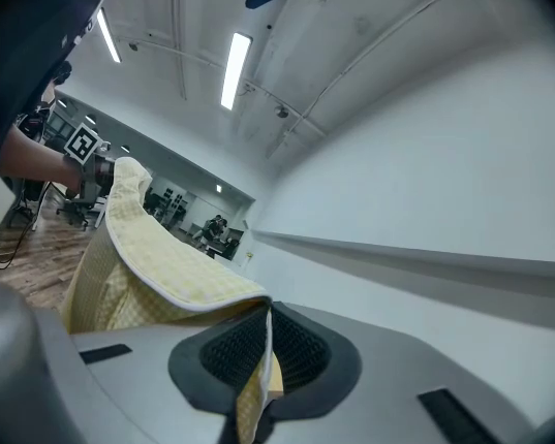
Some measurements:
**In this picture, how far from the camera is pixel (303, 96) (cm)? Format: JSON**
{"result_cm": 189.9}

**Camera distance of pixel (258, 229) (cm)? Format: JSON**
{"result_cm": 279.3}

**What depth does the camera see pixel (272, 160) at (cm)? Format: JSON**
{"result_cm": 359.5}

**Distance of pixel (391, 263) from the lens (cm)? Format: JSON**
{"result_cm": 68.2}

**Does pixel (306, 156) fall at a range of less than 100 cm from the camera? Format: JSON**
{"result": false}

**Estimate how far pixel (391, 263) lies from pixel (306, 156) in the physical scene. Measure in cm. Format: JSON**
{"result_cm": 218.8}

